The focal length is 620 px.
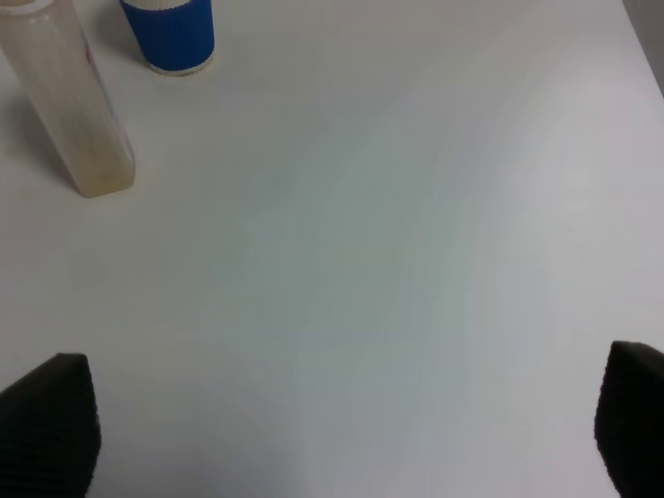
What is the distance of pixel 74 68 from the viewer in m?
0.34

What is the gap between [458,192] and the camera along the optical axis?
0.44m

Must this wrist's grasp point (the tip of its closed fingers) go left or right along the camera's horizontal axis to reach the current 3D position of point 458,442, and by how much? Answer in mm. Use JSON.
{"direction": "right", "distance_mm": 63}

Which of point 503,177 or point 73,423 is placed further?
point 503,177

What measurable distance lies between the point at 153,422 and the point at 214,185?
172 mm

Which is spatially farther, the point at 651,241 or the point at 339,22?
the point at 339,22

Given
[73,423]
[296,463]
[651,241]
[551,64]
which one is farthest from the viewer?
[551,64]

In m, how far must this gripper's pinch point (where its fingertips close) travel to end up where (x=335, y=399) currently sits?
0.23

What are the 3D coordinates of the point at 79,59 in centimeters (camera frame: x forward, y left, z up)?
(33.7, 13.4, 10.3)

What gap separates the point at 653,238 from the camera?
41.3 centimetres

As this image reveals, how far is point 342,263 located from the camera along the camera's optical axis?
15.77 inches

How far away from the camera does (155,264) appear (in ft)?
1.31

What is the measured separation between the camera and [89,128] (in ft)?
1.23

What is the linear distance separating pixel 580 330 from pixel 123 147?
0.30 m

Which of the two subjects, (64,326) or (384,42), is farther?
(384,42)

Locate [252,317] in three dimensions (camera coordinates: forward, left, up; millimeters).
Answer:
(376, 46, -39)

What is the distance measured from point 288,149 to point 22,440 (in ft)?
1.26

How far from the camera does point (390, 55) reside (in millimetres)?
526

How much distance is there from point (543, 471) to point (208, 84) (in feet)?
1.21

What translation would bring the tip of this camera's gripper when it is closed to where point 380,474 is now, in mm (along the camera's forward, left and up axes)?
(202, -21, -83)

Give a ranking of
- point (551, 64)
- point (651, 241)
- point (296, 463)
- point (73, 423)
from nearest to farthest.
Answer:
1. point (73, 423)
2. point (296, 463)
3. point (651, 241)
4. point (551, 64)

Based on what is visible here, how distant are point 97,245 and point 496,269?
0.26m

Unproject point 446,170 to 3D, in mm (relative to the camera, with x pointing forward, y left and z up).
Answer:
(449, -84, 59)

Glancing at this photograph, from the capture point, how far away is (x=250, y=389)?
1.145 feet

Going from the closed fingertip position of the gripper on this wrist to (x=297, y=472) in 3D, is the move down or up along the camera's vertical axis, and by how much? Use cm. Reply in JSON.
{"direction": "down", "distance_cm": 8.2}

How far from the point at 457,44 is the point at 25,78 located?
1.135 feet

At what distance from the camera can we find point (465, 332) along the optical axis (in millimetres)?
371
